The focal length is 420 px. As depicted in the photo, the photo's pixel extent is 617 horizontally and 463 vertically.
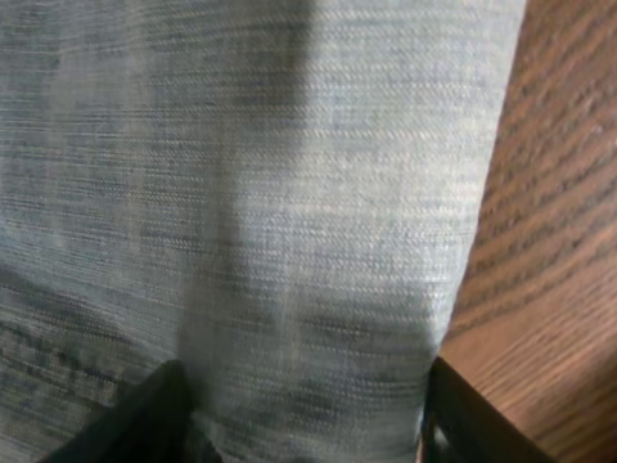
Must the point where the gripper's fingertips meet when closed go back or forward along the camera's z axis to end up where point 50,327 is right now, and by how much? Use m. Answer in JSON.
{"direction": "forward", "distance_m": 0.027}

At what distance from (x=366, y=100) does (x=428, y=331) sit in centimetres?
4.7

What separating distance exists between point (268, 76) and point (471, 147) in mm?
42

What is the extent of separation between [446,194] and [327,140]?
2.5cm

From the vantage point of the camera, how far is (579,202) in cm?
9.5

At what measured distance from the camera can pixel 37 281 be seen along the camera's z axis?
12.1 centimetres

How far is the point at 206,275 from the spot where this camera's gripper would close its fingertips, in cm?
3.0

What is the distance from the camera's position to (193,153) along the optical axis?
9.4 cm

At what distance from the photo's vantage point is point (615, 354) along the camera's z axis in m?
0.10

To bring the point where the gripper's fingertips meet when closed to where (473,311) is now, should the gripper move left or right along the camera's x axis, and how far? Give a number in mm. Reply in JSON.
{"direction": "right", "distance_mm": 47}

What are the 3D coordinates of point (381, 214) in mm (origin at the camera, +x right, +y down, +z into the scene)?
(14, -3, 83)

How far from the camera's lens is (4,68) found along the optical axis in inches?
4.36

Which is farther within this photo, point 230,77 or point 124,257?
point 124,257

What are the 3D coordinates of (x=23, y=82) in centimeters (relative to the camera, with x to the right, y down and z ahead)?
(-7.8, -4.1, 11.0)

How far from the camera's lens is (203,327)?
0.324 ft

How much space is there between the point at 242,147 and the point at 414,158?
0.04 meters

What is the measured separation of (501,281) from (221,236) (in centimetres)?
6.8

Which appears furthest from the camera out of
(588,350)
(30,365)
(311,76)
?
(30,365)

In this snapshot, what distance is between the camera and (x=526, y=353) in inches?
4.15

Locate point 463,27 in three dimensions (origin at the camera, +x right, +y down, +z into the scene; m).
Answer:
(0.028, -0.038, 0.078)

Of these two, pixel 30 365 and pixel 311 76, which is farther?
pixel 30 365

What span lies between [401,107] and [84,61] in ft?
0.26

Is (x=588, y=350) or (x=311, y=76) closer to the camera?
(x=311, y=76)

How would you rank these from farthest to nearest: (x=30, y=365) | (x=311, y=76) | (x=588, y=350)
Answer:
1. (x=30, y=365)
2. (x=588, y=350)
3. (x=311, y=76)

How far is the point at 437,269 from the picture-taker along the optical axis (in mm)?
83

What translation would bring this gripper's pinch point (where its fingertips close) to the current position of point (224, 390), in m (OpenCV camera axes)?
(-0.014, 0.003, 0.002)

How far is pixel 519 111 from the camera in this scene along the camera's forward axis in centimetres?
9.5
